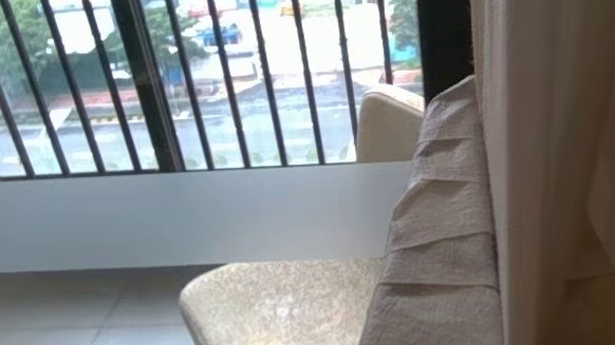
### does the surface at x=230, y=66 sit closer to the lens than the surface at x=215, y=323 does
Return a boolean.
false

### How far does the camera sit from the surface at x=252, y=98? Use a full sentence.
The surface at x=252, y=98 lies at roughly 2.0m from the camera.

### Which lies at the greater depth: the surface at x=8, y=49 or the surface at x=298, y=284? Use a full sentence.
Between the surface at x=8, y=49 and the surface at x=298, y=284, the one lying at greater depth is the surface at x=8, y=49.

